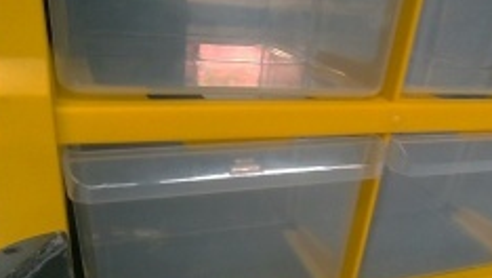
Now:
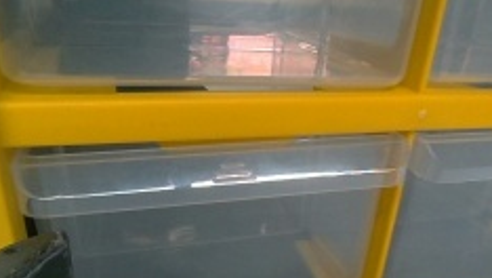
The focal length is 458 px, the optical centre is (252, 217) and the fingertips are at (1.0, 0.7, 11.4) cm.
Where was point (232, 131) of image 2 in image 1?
[243, 132]
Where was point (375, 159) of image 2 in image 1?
[358, 156]
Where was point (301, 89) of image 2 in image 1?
[298, 98]
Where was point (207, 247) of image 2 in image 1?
[211, 235]
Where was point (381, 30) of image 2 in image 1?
[361, 46]
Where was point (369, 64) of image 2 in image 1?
[346, 74]
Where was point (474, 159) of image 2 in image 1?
[438, 156]
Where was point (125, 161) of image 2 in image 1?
[157, 157]
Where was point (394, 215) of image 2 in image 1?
[372, 205]
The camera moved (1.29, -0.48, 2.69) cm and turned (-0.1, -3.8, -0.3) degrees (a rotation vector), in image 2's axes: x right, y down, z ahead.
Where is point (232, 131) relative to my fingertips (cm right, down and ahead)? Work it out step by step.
Same point in image 1: (243, 132)
Lens distortion: small
Corrected for the turn = (243, 132) rotated by (0.1, 3.8, 0.3) degrees = (274, 131)
Disparity in x = 274 - 232 = 42 px
Pixels from centre = 274 - 252 = 22 px
Depth = (focal length * move right - pixels from centre * move ahead) / disparity = (458 * 1.29 - 22 * 2.69) / 42 = (590.82 - 59.18) / 42 = 531.64 / 42 = 12.7 cm
Right of the camera = (x - centre x) * depth / focal length = (232 - 252) * 12.7 / 458 = -0.6 cm
Down from the camera = (y - centre y) * depth / focal length = (131 - 217) * 12.7 / 458 = -2.4 cm
Offset = (right, down, depth) - fingertips = (-0.6, -2.4, 12.7) - (1.0, 0.7, 11.4) = (-1.6, -3.1, 1.3) cm
Between the fingers? no
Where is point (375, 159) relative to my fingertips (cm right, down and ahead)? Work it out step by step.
Same point in image 1: (358, 156)
Lens distortion: small
Corrected for the turn = (358, 156) rotated by (0.1, 3.8, 0.3) degrees = (391, 155)
Disparity in x = 391 - 375 = 16 px
Pixels from centre = 391 - 252 = 139 px
Depth = (focal length * move right - pixels from centre * move ahead) / disparity = (458 * 1.29 - 139 * 2.69) / 16 = (590.82 - 373.91) / 16 = 216.91 / 16 = 13.6 cm
Right of the camera = (x - centre x) * depth / focal length = (375 - 252) * 13.6 / 458 = 3.7 cm
Down from the camera = (y - centre y) * depth / focal length = (159 - 217) * 13.6 / 458 = -1.7 cm
Offset = (right, down, depth) - fingertips = (3.7, -1.7, 13.6) - (1.0, 0.7, 11.4) = (2.7, -2.4, 2.2) cm
Between the fingers? no
